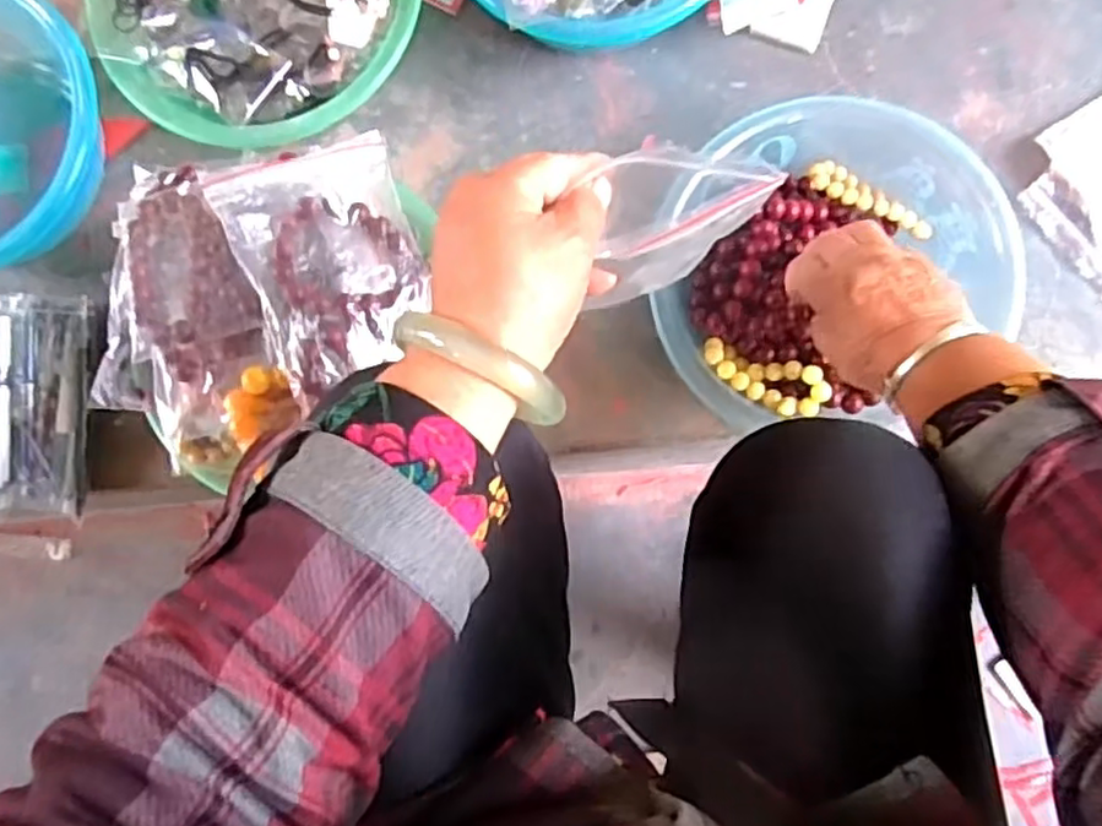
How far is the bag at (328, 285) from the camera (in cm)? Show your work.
Edge pixels: (215, 171), (316, 405)
Real size ≈ 15.9 cm
Apparent size = sqrt((316 - 215)^2 + (405 - 171)^2) = 255 px
Focal length ≈ 810 px
Depth = focal length * real size / apparent size = 810 * 15.9 / 255 = 50.5 cm
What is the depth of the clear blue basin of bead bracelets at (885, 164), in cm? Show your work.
Edge pixels: (650, 310), (1005, 189)
Real size ≈ 26.2 cm
Apparent size = sqrt((1005 - 650)^2 + (310 - 189)^2) = 375 px
Depth = focal length * real size / apparent size = 810 * 26.2 / 375 = 56.6 cm
